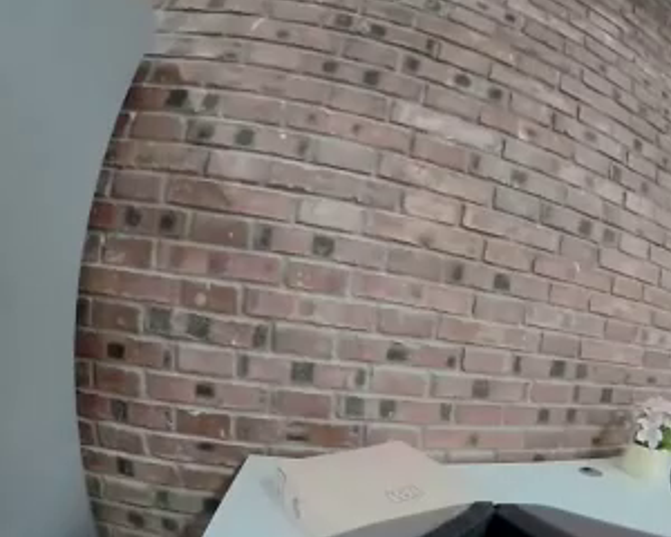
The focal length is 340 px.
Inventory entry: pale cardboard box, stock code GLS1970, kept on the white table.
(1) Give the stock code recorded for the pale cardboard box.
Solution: The stock code recorded for the box is GLS1970.
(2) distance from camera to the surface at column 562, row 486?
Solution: 18.2 inches
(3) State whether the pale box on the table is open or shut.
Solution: Shut
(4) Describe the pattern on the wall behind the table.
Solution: Reddish bricks with dark spots
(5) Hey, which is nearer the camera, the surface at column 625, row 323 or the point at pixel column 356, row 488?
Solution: the point at pixel column 356, row 488
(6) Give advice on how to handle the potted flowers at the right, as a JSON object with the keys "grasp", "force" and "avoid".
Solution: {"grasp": "hold the pot around its sides", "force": "gentle", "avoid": "squeezing or pulling the flowers"}
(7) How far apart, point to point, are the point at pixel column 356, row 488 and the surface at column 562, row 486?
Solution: 17.0 inches
